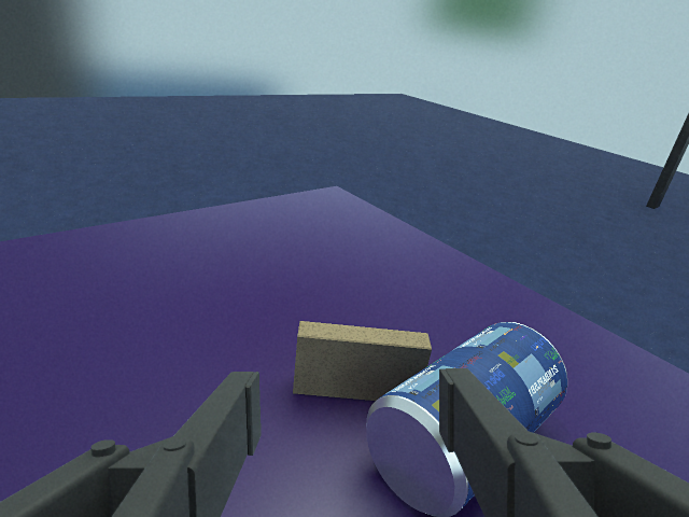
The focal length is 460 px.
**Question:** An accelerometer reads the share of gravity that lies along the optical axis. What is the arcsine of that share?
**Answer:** about 28 degrees

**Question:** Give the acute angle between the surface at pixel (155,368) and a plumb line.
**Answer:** about 90 degrees

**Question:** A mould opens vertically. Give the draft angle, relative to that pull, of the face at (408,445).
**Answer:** about 0 degrees

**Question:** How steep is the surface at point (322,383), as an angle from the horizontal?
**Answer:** about 90 degrees

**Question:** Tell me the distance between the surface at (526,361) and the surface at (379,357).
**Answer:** about 3 in

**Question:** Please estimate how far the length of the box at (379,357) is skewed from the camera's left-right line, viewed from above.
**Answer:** about 0 degrees

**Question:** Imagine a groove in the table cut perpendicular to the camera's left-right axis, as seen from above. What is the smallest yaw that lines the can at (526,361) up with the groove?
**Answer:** about 43 degrees

